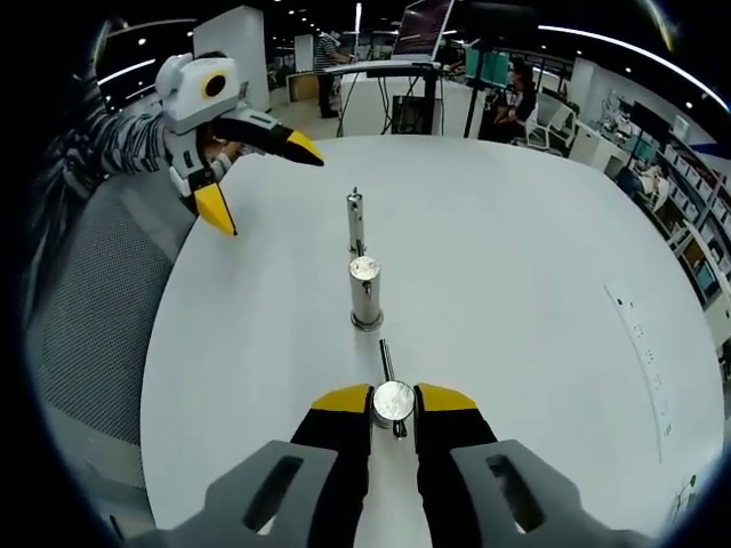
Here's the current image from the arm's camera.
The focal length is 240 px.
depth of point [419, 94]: 147 centimeters.
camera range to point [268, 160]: 40 centimeters.
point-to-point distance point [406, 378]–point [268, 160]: 45 centimeters.
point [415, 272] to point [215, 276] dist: 22 centimeters.
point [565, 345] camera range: 18 centimeters.
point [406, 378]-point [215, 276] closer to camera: Point [406, 378].
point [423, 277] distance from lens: 23 centimeters.
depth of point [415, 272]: 23 centimeters.
